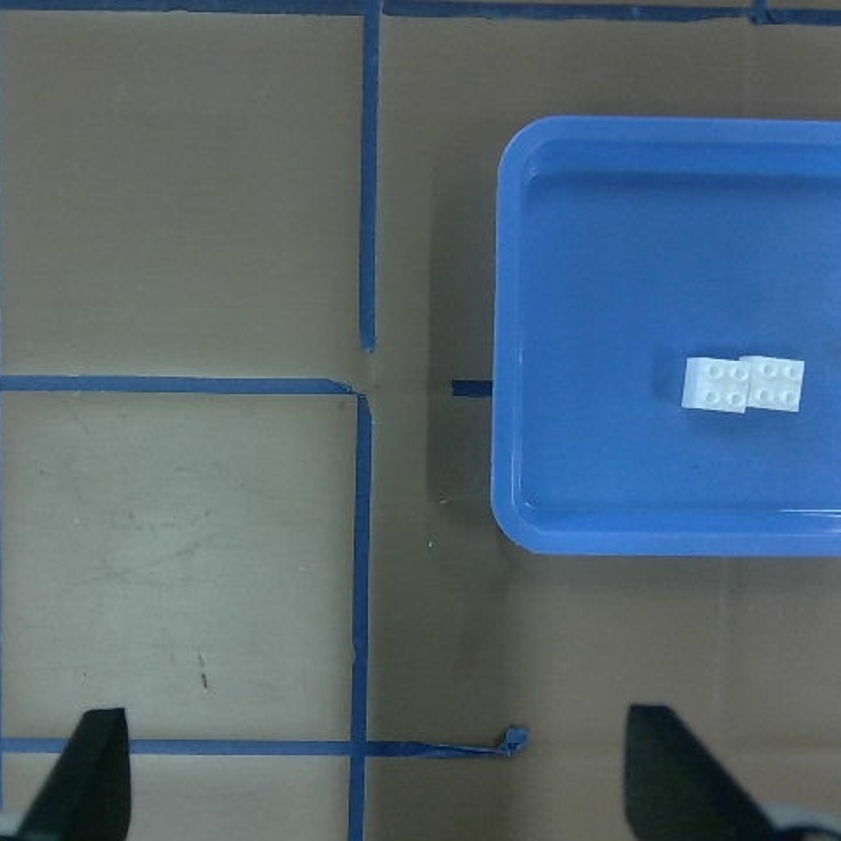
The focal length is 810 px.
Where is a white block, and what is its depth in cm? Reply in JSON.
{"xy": [717, 384], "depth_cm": 50.4}
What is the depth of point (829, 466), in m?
0.53
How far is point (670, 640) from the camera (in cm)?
53.3
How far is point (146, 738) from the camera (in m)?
0.53
